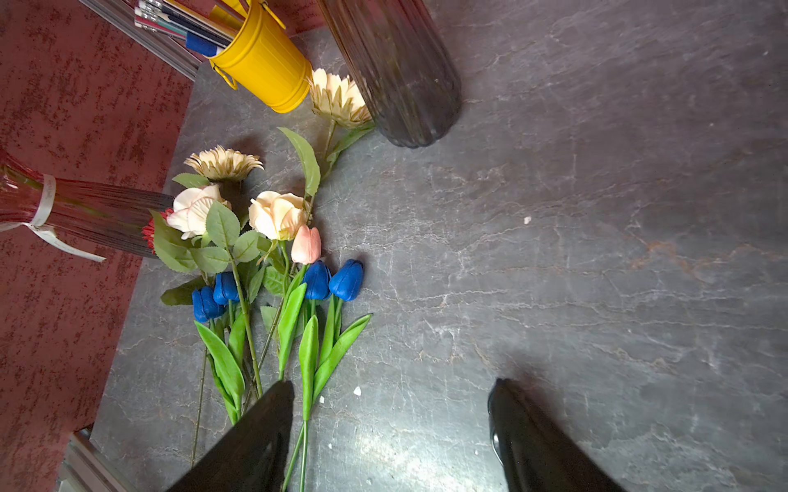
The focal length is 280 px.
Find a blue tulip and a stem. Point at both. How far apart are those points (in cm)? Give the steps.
Blue tulip: pixel (346, 282), depth ≈ 30.0 cm
Stem: pixel (299, 441), depth ≈ 31.3 cm
Difference in the image plane ≈ 17.9 cm
Depth difference = 31.3 − 30.0 = 1.3 cm
Distance = √(difference in the image plane² + depth difference²) = √(17.9² + 1.3²) = 17.9 cm
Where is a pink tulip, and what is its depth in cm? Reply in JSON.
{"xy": [305, 253], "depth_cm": 33.3}
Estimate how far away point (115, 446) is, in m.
0.45
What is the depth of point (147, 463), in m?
0.41
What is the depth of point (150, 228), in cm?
41.4
